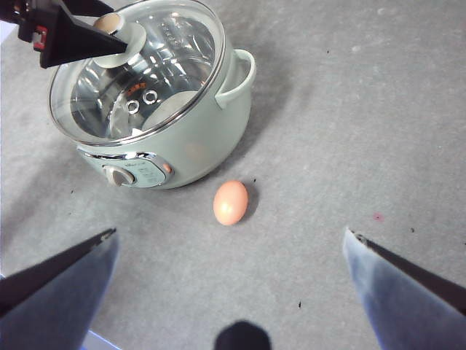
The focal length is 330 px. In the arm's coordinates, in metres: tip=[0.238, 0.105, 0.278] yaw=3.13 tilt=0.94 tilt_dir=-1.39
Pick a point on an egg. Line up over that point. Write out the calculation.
Egg: pixel (231, 203)
Where the gripper would land: (299, 323)
Offset right in the image ≈ -0.066 m
Offset up in the image ≈ 0.128 m
Image right, in the arm's axes = (cos(yaw), sin(yaw)) = (cos(3.13), sin(3.13)) = (-1.000, 0.012)
Image up, in the arm's axes = (-sin(yaw), cos(yaw)) = (-0.012, -1.000)
Move = offset right × image right + offset up × image up = -0.066 × (-1.000, 0.012) + 0.128 × (-0.012, -1.000) = (0.064, -0.129) m
New position = tip + move = (0.238, 0.105) + (0.064, -0.129) = (0.302, -0.024) m
Distance to move = √(0.064² + (-0.129)²) = 0.144 m
Lined up before moving (within 0.02 m)? 0.144 ≥ 0.02, so no
